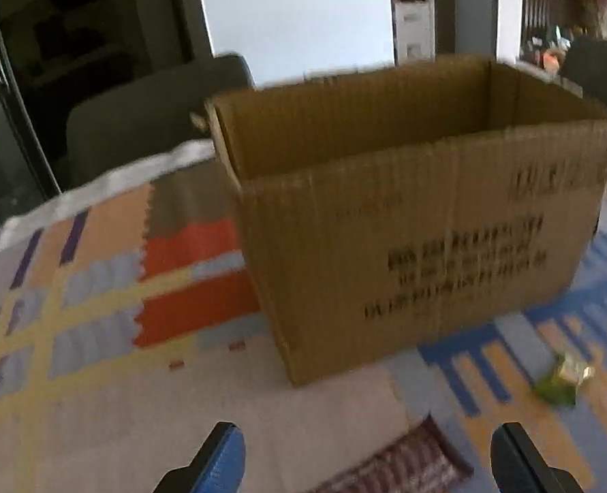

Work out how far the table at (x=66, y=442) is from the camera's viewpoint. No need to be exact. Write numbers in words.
ten inches
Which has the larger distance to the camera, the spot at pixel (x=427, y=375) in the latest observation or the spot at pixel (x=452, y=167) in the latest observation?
the spot at pixel (x=427, y=375) in the latest observation
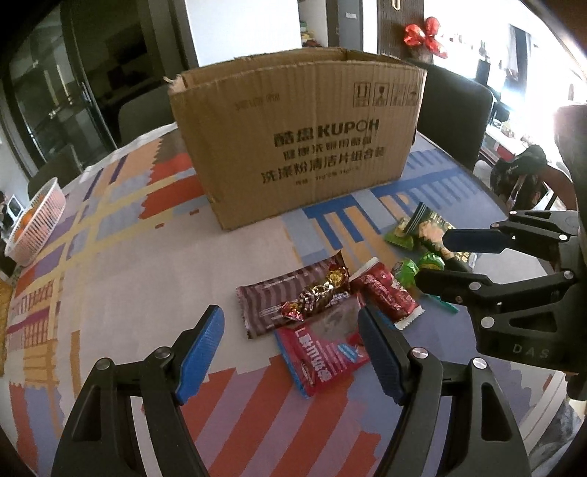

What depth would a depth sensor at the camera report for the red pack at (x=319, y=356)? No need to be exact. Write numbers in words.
five inches
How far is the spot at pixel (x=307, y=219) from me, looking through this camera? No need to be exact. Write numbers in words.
nine inches
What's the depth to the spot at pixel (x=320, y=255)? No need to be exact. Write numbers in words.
eight inches
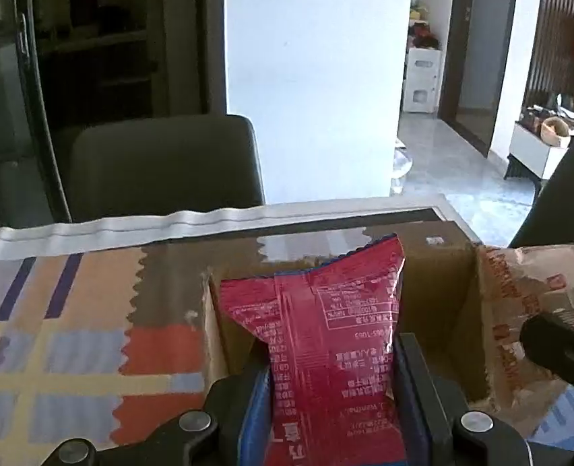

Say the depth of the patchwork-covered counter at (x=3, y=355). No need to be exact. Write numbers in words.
sixteen inches
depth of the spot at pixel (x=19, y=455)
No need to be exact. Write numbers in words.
twelve inches
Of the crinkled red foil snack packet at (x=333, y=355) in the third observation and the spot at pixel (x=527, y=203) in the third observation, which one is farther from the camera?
the spot at pixel (x=527, y=203) in the third observation
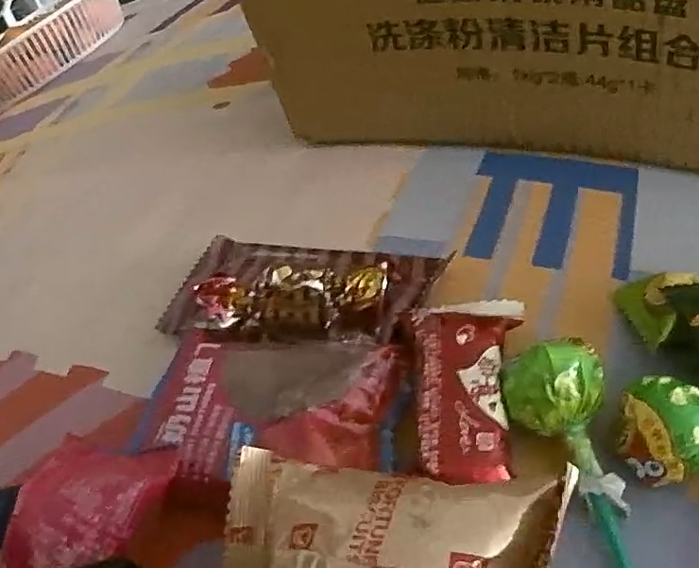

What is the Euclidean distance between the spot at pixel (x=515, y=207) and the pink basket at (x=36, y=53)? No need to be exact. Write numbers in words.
twenty-four inches
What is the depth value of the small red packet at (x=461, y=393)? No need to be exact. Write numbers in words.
five inches
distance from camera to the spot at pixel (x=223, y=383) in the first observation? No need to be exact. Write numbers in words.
eleven inches
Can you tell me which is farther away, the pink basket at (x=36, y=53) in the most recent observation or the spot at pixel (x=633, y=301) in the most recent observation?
the pink basket at (x=36, y=53) in the most recent observation
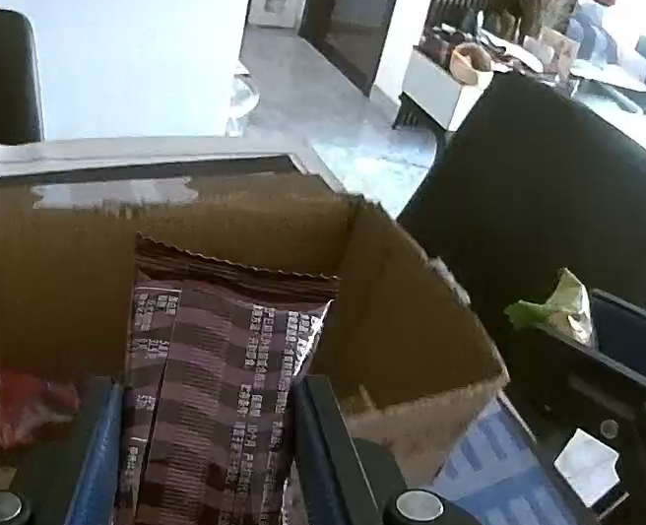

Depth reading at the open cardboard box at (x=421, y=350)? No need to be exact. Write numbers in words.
thirteen inches
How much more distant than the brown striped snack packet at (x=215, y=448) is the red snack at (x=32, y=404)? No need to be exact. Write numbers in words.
seven inches
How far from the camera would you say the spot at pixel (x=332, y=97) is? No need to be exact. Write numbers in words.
one hundred twelve inches
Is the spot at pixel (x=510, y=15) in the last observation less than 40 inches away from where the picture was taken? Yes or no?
no
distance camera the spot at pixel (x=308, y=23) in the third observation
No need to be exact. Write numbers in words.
forty-seven inches
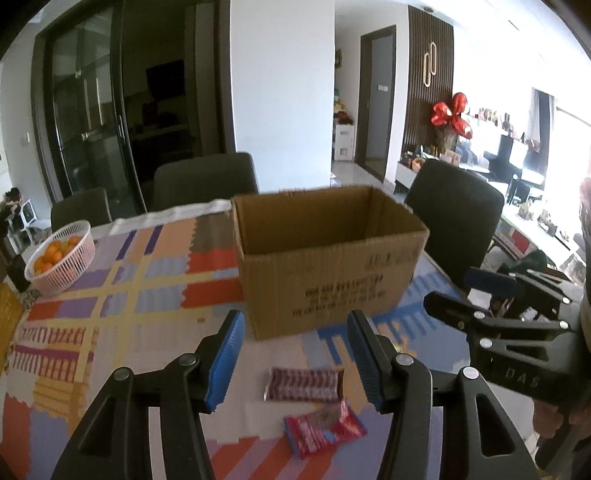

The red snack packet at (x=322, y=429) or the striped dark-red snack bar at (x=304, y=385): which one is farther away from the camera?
the striped dark-red snack bar
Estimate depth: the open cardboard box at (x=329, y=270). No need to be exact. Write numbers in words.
ten inches
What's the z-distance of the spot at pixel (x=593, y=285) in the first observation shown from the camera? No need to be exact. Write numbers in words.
eleven inches
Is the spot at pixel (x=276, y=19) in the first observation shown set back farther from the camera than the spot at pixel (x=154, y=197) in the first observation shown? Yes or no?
yes
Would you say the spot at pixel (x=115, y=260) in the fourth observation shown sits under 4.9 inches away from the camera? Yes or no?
no
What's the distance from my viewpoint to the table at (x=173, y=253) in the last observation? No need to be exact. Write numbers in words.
eighteen inches
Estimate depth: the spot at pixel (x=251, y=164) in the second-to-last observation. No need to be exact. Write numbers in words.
twenty-six inches
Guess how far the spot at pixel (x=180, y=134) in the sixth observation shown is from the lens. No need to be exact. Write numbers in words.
one hundred four inches
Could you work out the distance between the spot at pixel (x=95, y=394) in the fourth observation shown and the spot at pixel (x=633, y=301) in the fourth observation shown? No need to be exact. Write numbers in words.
seven inches
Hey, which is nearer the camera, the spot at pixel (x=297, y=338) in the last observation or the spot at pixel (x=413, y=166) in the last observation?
the spot at pixel (x=297, y=338) in the last observation
